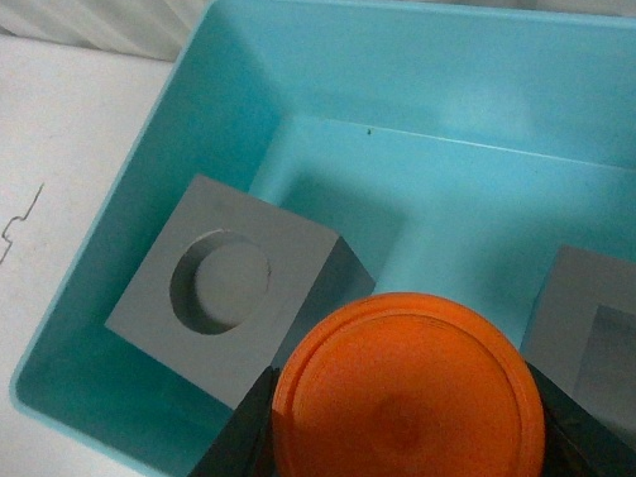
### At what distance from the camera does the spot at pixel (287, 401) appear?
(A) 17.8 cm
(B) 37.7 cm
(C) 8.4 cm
C

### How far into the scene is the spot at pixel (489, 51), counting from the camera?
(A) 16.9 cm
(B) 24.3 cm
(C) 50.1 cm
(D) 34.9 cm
B

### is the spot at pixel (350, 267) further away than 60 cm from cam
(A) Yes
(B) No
B

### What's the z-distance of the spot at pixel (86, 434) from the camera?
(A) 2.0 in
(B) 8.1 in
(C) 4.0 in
B

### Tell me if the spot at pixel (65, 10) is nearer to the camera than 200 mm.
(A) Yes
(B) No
B

